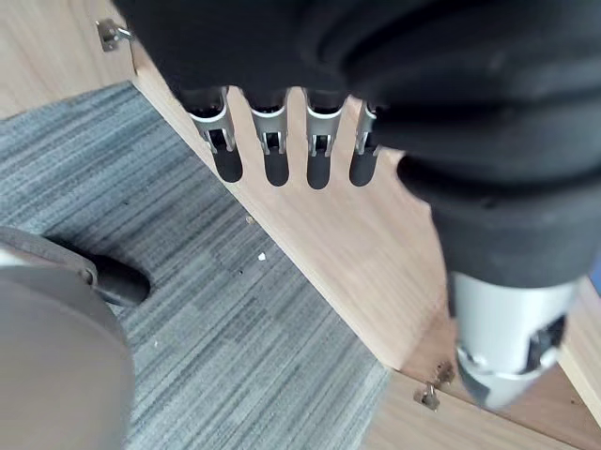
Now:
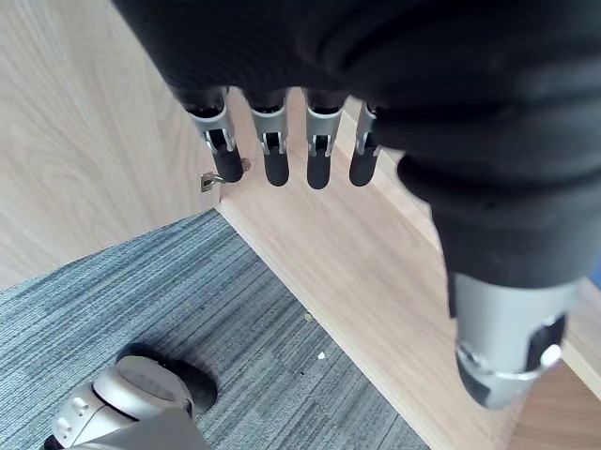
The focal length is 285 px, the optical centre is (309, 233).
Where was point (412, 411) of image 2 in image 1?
[345, 305]
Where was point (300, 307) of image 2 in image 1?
[241, 209]
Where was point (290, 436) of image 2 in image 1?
[228, 326]
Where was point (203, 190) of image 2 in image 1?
[105, 49]
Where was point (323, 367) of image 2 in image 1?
[263, 267]
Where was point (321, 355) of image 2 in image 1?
[262, 256]
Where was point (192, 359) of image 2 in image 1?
[119, 255]
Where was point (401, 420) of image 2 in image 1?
[334, 313]
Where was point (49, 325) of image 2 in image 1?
out of view
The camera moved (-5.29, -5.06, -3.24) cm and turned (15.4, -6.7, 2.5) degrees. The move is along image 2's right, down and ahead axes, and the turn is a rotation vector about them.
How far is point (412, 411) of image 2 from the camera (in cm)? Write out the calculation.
In image 1: (345, 305)
Lens distortion: small
With the camera's turn undone = (345, 305) rotated by (-15.4, 6.7, -2.5) degrees = (391, 395)
Disparity in x = 391 - 412 = -21 px
Pixels from centre = 391 - 309 = 82 px
Depth = (focal length * move right - pixels from centre * move ahead) / disparity = (285 * (-5.29) - 82 * (-3.24)) / (-21) = (-1507.65 - (-265.68)) / (-21) = -1241.97 / (-21) = 59.1 cm
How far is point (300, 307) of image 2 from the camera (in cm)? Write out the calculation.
In image 1: (241, 209)
Lens distortion: small
With the camera's turn undone = (241, 209) rotated by (-15.4, 6.7, -2.5) degrees = (276, 288)
Disparity in x = 276 - 300 = -24 px
Pixels from centre = 276 - 309 = -33 px
Depth = (focal length * move right - pixels from centre * move ahead) / disparity = (285 * (-5.29) - (-33) * (-3.24)) / (-24) = (-1507.65 - 106.92) / (-24) = -1614.57 / (-24) = 67.3 cm
